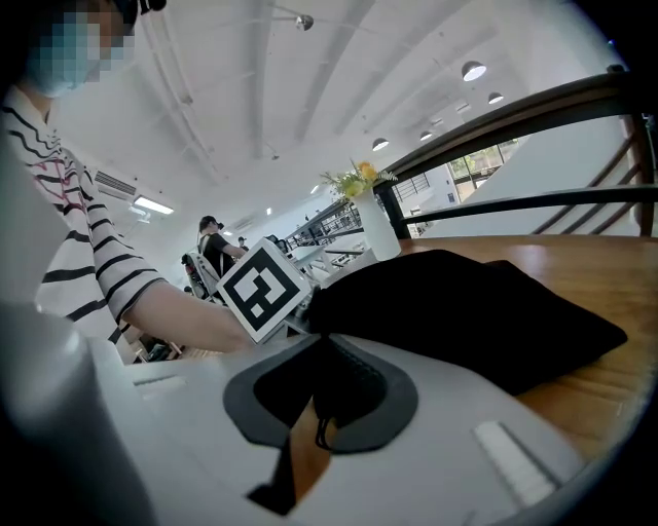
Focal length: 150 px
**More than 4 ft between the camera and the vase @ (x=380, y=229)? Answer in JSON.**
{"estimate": false}

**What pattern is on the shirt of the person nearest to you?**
The shirt is white with dark horizontal stripes.

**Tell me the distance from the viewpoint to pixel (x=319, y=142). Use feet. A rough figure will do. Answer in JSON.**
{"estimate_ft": 13}

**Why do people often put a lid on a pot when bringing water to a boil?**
A lid traps heat and steam, so the water boils sooner.

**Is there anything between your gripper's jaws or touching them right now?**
Yes, my gripper is at the end of a black cloth item that looks like a pouch or bag.

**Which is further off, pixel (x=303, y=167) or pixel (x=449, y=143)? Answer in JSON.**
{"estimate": "pixel (x=303, y=167)"}

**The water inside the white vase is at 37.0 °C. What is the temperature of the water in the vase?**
The water in the vase is at 37.0 °C.

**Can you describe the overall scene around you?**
I am at a wooden table in a bright, white-ceilinged indoor space with a dark railing alongside. A black cloth item lies on the table near a white vase of flowers. Someone wearing a face mask is close by on the left, and other people are farther back.

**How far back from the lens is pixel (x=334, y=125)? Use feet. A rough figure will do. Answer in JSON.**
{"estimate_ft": 12}

